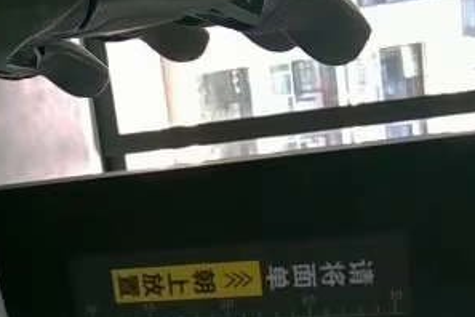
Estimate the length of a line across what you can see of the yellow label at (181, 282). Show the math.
Real size ≈ 8.3 cm
Edges: (113, 286), (261, 278)
Size in the image = √((261 - 113)² + (286 - 278)²) = 148 px
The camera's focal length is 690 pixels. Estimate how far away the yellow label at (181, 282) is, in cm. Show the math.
Depth = focal length · real size / size in the image = 690 · 8.3 / 148 = 38.7 cm
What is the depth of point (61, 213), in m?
0.387
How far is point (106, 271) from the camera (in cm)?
38.7
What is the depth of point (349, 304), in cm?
36.0
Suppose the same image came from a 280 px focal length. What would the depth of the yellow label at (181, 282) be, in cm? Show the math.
Depth = focal length · real size / size in the image = 280 · 8.3 / 148 = 15.7 cm
